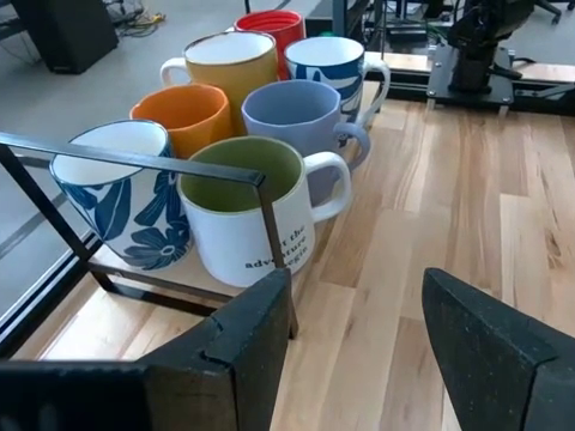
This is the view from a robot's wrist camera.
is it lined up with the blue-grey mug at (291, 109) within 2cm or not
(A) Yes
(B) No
B
